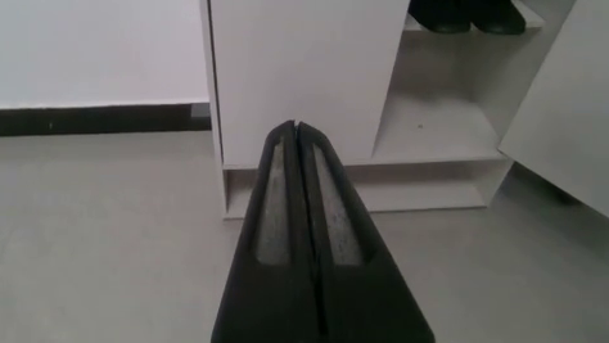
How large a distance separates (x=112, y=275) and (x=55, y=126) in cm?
36.5

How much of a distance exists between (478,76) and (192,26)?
510mm

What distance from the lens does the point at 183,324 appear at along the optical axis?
1.956 feet

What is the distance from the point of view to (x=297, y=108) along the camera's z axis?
0.558m

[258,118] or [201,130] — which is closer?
[258,118]

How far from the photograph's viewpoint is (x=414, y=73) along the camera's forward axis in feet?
2.699

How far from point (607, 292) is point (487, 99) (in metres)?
0.342

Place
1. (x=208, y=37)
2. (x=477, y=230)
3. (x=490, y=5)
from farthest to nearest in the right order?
(x=477, y=230), (x=490, y=5), (x=208, y=37)

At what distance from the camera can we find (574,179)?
0.621 metres

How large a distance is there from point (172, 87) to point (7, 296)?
0.444 m

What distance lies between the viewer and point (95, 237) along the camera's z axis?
67.8 centimetres

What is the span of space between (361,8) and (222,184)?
0.323 meters

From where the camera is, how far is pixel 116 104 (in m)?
0.796

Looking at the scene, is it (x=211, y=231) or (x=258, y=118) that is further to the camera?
(x=211, y=231)

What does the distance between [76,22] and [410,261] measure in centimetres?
68.5

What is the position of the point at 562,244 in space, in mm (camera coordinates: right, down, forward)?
(422, 120, 746)

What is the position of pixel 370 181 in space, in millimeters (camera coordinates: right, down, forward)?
(116, 17, 772)

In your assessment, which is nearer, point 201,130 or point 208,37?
point 208,37

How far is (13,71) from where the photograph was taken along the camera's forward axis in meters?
0.723

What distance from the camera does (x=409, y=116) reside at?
0.743 m

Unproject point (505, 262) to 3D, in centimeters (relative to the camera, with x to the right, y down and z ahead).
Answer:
(31.8, 14.4, 71.3)

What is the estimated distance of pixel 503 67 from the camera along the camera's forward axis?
0.696 metres

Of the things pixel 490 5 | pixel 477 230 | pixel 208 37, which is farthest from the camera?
pixel 477 230
